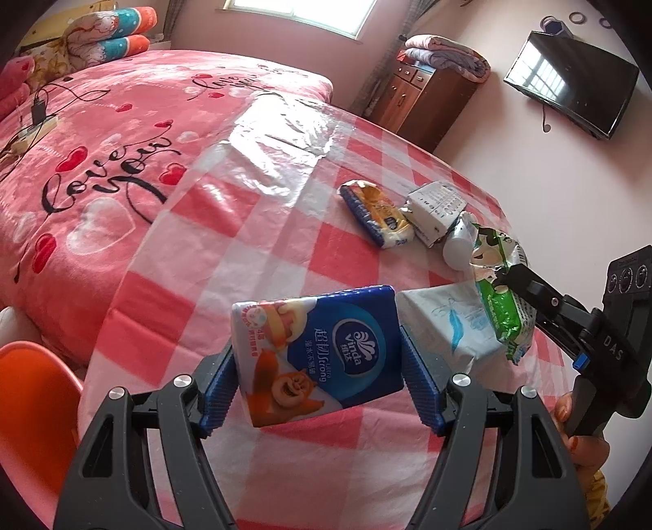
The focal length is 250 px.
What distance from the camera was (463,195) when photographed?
1.372 feet

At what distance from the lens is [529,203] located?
2.387 feet

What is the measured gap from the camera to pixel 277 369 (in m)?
0.089

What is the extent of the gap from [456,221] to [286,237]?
190 millimetres

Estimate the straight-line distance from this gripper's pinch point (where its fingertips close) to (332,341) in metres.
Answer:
0.034

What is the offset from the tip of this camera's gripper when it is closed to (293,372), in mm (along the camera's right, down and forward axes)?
(-11, 7, -40)

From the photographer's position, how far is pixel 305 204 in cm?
21.8

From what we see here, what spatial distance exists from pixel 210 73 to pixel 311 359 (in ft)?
3.527

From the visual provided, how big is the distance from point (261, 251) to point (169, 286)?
0.224 ft

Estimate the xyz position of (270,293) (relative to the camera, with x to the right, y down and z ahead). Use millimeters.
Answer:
(-33, 17, 156)

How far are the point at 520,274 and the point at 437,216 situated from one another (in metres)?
0.124

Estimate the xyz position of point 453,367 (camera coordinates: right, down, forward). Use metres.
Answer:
(0.095, 0.073, 0.152)

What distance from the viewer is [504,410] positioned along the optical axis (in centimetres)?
5.7

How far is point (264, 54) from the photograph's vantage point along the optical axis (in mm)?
1773

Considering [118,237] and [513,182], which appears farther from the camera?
[513,182]

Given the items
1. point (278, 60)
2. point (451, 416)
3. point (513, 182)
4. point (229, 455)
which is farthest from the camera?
point (278, 60)

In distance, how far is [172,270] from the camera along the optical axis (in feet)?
0.449

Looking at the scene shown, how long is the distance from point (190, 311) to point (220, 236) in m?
0.060

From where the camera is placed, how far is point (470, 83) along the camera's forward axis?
1055 mm

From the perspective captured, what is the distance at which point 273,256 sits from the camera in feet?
0.569

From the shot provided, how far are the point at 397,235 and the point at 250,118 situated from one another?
245 mm

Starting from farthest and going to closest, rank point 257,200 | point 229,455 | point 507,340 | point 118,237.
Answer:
point 118,237
point 257,200
point 507,340
point 229,455

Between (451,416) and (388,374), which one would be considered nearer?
(451,416)

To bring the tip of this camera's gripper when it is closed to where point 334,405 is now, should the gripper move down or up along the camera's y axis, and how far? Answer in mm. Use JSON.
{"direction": "down", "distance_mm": 24}

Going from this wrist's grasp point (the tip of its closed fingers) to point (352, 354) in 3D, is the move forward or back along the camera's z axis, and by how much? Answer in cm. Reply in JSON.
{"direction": "back", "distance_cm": 3.2}

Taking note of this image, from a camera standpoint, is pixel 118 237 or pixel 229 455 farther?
pixel 118 237

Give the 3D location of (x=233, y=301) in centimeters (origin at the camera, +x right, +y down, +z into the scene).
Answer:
(-5.3, 2.1, 14.3)
